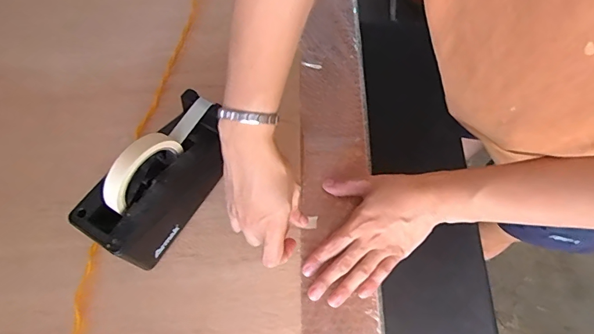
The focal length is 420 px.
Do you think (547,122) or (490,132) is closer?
(547,122)

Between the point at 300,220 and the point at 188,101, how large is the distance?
192 millimetres

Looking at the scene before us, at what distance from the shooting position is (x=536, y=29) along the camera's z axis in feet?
0.87

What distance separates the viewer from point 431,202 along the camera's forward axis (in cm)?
43.5

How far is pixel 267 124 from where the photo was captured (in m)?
0.39

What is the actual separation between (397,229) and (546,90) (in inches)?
8.64

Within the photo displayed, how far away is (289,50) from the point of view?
38.9 cm

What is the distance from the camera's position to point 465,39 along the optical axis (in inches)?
13.85

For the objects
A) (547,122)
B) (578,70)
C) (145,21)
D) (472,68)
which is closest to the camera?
(578,70)

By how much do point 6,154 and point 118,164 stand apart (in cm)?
27.6

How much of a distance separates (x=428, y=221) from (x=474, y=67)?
17.9 cm

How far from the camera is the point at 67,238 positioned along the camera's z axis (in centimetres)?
51.6

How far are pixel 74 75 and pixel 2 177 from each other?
0.18m

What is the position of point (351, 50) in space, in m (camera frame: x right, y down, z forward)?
(0.079, -0.169, 0.609)

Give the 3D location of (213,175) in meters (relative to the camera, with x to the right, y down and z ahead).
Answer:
(-0.103, 0.010, 0.512)

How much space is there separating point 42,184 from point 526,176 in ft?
1.88

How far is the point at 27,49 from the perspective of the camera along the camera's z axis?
0.65 m

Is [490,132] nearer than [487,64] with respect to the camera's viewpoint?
No

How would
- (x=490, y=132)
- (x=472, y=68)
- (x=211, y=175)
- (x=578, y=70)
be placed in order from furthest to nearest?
(x=211, y=175) > (x=490, y=132) > (x=472, y=68) > (x=578, y=70)

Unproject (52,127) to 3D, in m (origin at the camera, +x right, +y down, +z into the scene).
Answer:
(-0.346, -0.056, 0.592)

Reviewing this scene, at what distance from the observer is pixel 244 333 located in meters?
0.47

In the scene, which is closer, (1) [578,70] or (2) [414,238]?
(1) [578,70]

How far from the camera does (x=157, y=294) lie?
1.603 ft
